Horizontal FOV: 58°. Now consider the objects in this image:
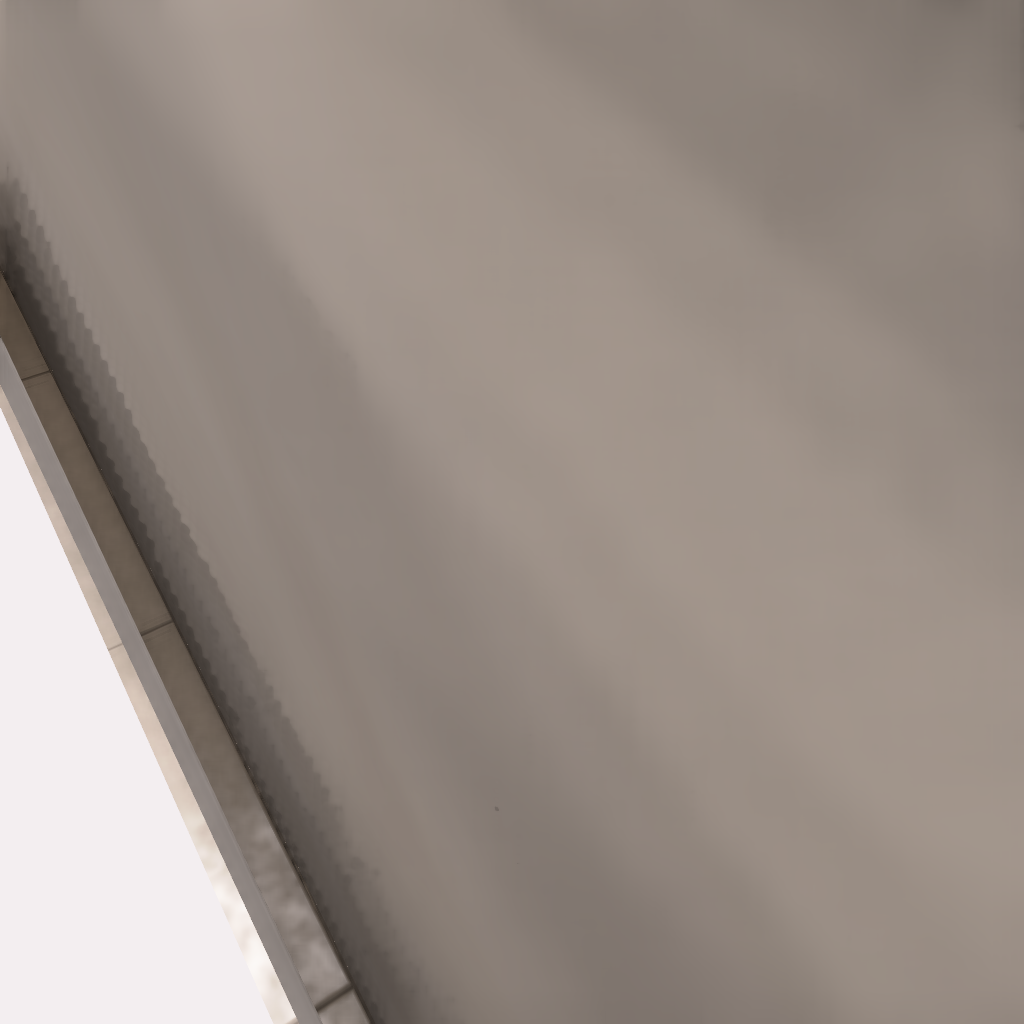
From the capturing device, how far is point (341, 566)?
23.5 cm

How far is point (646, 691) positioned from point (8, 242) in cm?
117.3

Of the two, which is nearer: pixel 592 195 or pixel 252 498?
pixel 592 195

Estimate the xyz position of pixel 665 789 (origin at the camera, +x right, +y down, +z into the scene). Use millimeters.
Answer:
(20, 37, 121)

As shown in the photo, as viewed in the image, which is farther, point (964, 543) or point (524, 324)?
point (524, 324)

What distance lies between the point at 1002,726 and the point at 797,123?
0.045 m

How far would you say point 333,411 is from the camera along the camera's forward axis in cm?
18.4

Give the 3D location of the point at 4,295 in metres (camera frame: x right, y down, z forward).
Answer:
(-0.988, -0.422, 1.788)

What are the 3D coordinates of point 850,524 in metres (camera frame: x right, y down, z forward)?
(0.026, 0.001, 0.072)

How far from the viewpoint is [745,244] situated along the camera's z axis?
6.9 centimetres

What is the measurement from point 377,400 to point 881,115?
0.112 m

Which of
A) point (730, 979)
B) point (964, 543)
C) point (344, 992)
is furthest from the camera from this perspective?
point (344, 992)

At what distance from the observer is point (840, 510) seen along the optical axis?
0.236 feet

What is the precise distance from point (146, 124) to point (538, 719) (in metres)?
0.174

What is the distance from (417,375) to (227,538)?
0.991 feet

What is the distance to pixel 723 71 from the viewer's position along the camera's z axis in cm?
6.5

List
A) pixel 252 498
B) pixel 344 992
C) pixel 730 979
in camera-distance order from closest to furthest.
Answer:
1. pixel 730 979
2. pixel 252 498
3. pixel 344 992

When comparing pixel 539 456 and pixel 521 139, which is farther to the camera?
pixel 539 456

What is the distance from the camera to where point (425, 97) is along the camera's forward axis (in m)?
0.102

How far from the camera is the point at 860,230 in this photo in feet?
0.197

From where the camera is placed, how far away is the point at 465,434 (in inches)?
5.14

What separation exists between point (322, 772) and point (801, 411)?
17.15 inches

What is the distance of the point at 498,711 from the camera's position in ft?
0.557
